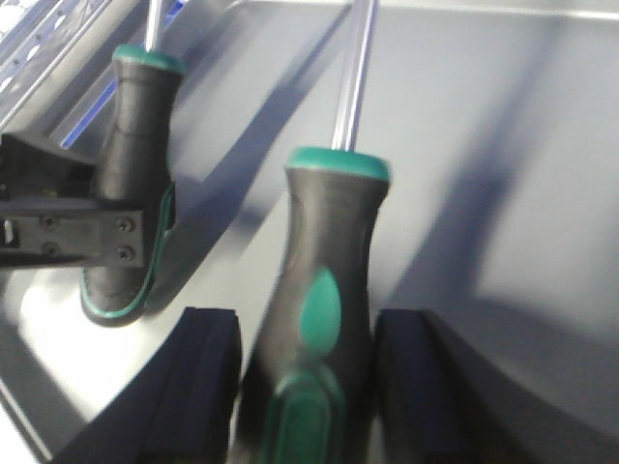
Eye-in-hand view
Based on this photo, what's the distance between the spot at [73, 242] and the spot at [389, 64] (inches)? 6.1 inches
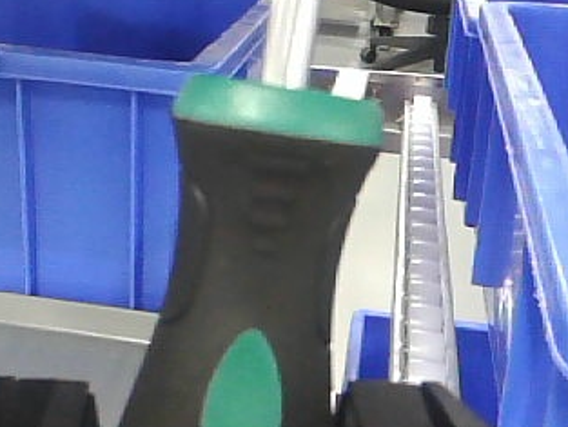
Based on this photo, what's the distance between the spot at [420, 177] and the spot at [68, 115] (inches)? 17.5 inches
